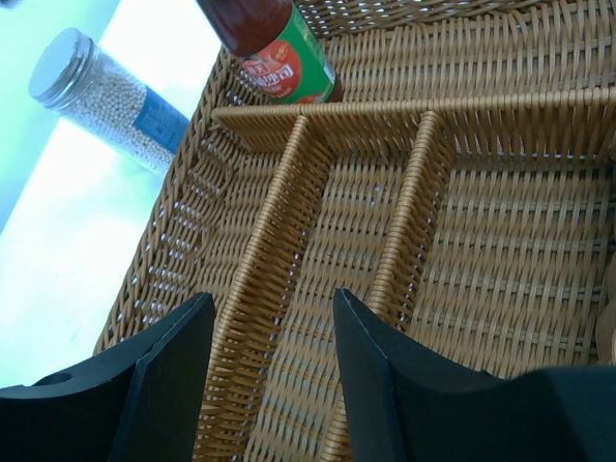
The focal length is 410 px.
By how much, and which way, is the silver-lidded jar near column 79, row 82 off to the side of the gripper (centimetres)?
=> 14 centimetres left.
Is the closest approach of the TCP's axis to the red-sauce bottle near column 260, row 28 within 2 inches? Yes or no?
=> Yes.
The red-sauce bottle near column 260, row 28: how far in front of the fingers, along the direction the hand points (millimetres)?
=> The red-sauce bottle near column 260, row 28: 182 millimetres.
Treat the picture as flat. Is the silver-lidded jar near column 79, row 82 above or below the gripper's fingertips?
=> The silver-lidded jar near column 79, row 82 appears above the gripper's fingertips in the picture.
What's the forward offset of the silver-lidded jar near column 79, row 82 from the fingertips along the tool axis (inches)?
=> The silver-lidded jar near column 79, row 82 is 7 inches ahead.
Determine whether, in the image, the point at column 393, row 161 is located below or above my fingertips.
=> In the image, the point at column 393, row 161 is above the fingertips.
